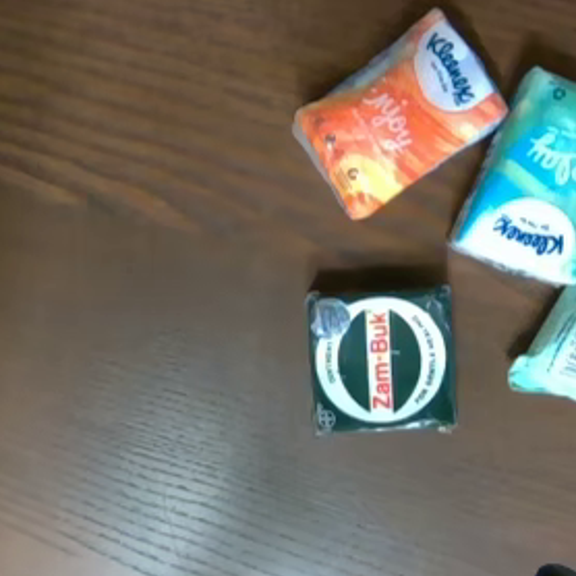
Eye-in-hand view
Input: How wide is the orange tissue pack seen at (398, 114) from the gripper's point of view?
Output: 49mm
Input: From end to end, how long is the orange tissue pack seen at (398, 114)?
Output: 75mm
Input: How much is the distance from the orange tissue pack seen at (398, 114) to the square green ointment tin seen at (382, 361)?
Output: 102mm
Input: What's the camera depth reading for the square green ointment tin seen at (382, 361)?
Output: 295mm
